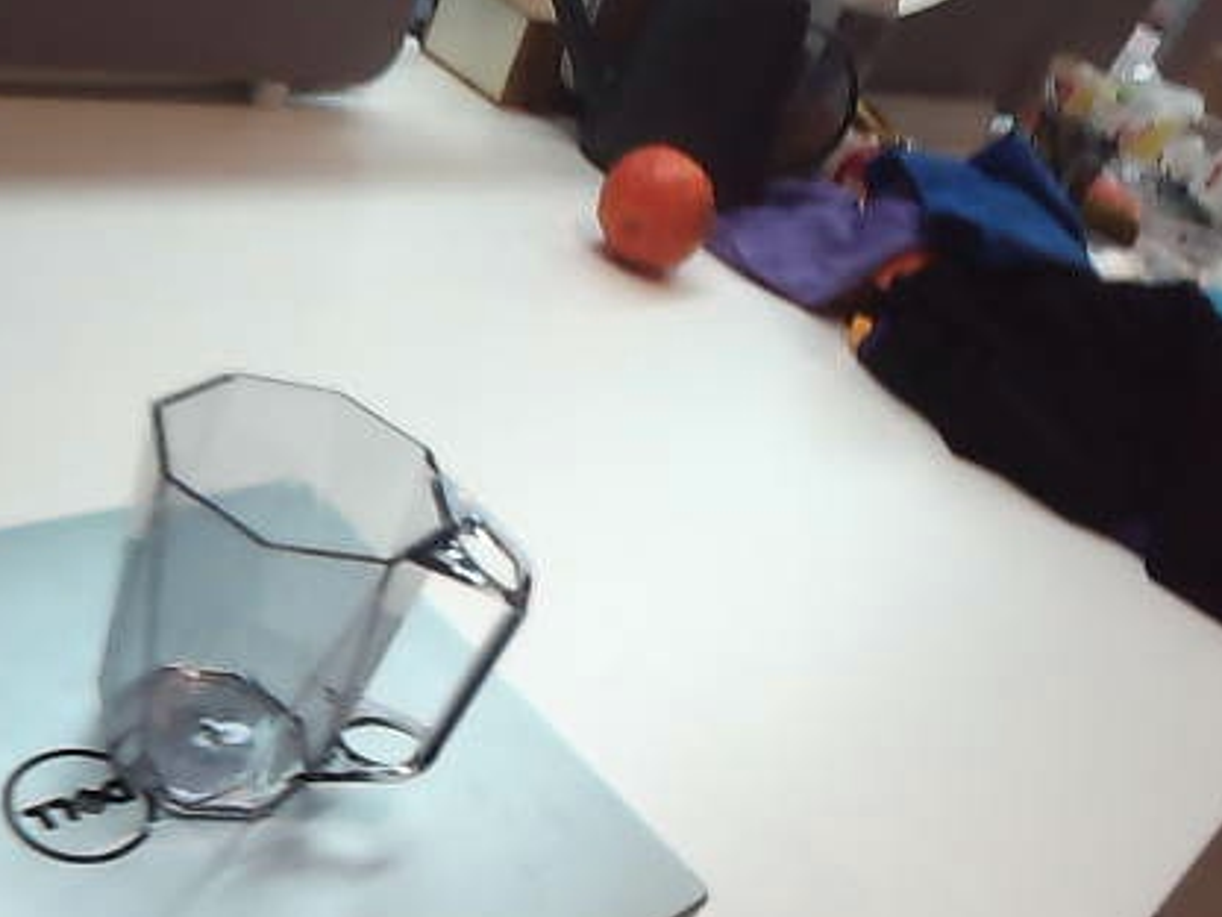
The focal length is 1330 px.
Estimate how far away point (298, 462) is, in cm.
37.0
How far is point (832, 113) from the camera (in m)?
1.055
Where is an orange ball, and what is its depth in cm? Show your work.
Pixel: (659, 195)
Edge pixels: (606, 176), (701, 240)
Apparent size = sqrt((701 - 606)^2 + (240 - 176)^2) = 115 px
Physical size ≈ 7.5 cm
Distance = focal length * physical size / apparent size = 1330 * 7.5 / 115 = 86.7 cm
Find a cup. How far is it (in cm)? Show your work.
Pixel: (327, 504)
Edge pixels: (282, 798), (361, 406)
Apparent size = sqrt((361 - 282)^2 + (798 - 406)^2) = 400 px
Physical size ≈ 11.5 cm
Distance = focal length * physical size / apparent size = 1330 * 11.5 / 400 = 38.2 cm
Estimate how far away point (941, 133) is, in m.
1.428
